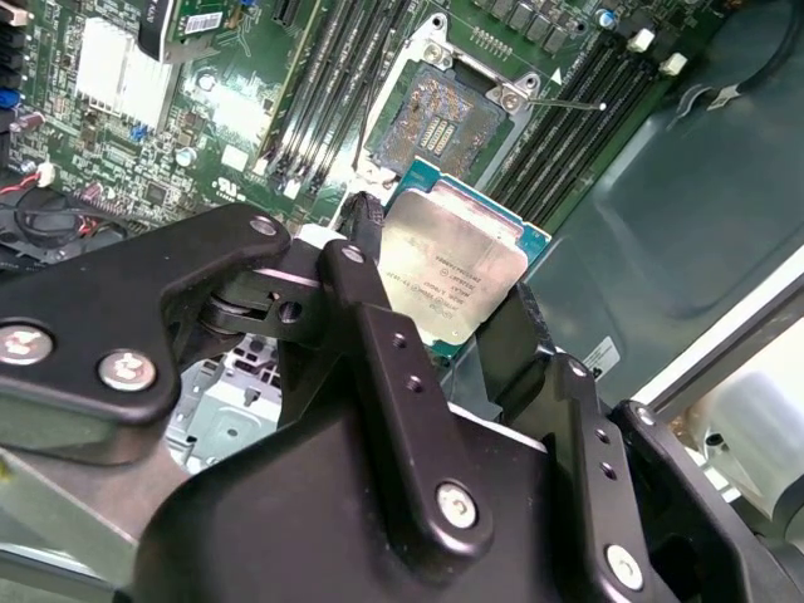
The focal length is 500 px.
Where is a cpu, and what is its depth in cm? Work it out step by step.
Pixel: (452, 266)
Edge pixels: (383, 223), (502, 297)
Size in pixels = sqrt((502 - 383)^2 + (297 - 223)^2) = 140 px
True size: about 4.3 cm
Depth = focal length * true size / size in pixels = 500 * 4.3 / 140 = 15.4 cm
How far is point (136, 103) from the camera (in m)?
0.266
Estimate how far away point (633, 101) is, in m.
0.257
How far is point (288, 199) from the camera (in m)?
0.300
